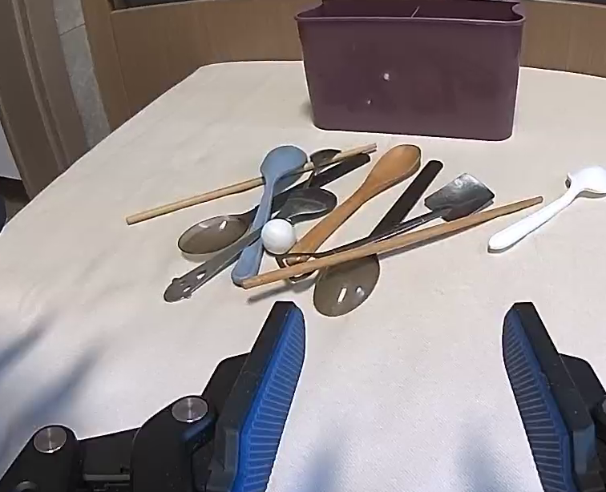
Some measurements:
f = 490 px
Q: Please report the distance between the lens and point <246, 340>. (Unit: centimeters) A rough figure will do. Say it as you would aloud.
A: Twenty-six centimetres
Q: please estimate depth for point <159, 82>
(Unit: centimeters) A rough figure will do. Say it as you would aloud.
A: Seventy centimetres
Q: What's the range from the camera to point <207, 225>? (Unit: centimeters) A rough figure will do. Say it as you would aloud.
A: Thirty-three centimetres
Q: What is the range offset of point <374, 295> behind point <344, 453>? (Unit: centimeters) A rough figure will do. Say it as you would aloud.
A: Seven centimetres
